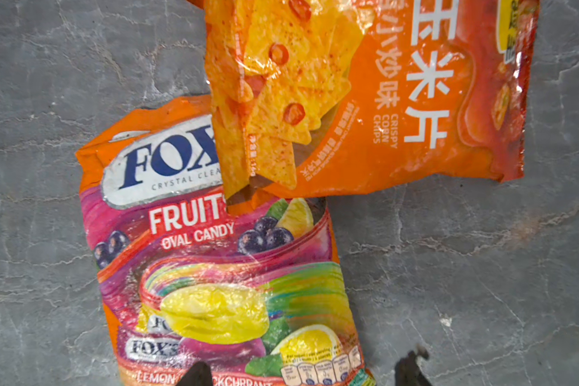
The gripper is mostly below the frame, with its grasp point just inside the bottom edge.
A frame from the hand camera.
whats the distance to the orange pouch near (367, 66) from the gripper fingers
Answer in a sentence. The Euclidean distance from the gripper fingertips to the orange pouch near (367, 66) is 108 millimeters.
